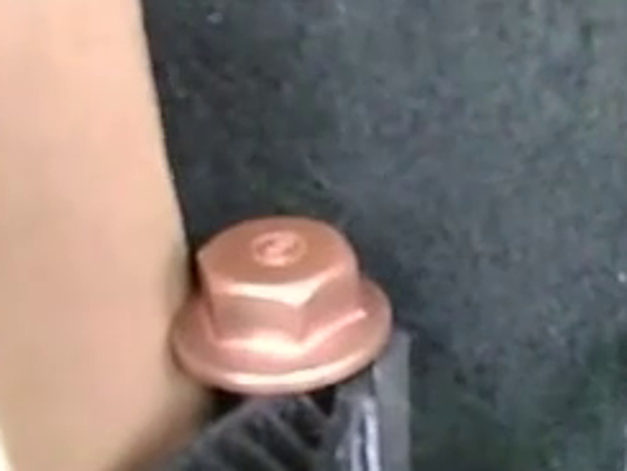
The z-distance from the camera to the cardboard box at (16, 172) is 10 centimetres.
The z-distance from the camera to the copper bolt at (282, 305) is 12 centimetres.
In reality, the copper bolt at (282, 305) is 2 centimetres wide.
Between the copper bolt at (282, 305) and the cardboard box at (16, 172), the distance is 3 centimetres.
